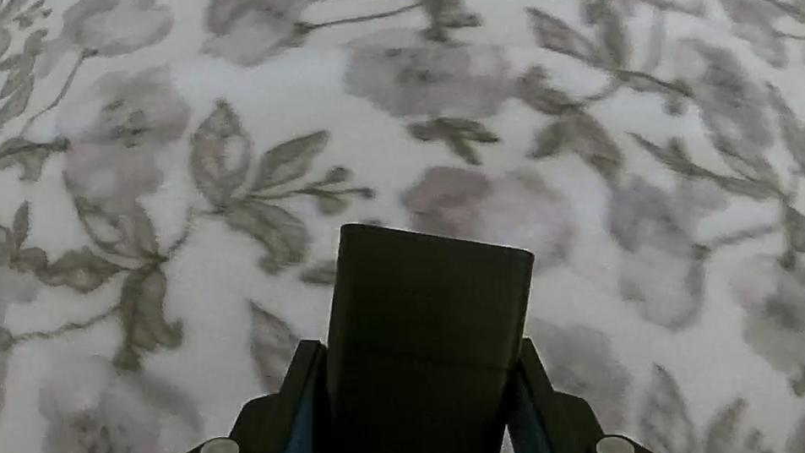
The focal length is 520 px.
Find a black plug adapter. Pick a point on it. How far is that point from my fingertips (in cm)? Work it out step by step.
Where the fingertips would meet: at (409, 355), depth ≈ 13.1 cm
Black plug adapter: at (428, 313), depth ≈ 10.3 cm
Ahead = object depth − fingertip depth = 10.3 − 13.1 = -2.8 cm
Right of the fingertips ≈ 0.4 cm
Down from the fingertips ≈ -1.6 cm
Total distance = √(ahead² + right² + down²) = √((-2.8)² + 0.4² + (-1.6)²) = 3.2 cm
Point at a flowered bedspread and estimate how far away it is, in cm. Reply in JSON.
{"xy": [53, 171], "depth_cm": 19.0}
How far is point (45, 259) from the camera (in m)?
0.18
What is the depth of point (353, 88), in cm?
21.7
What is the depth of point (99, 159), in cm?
19.4
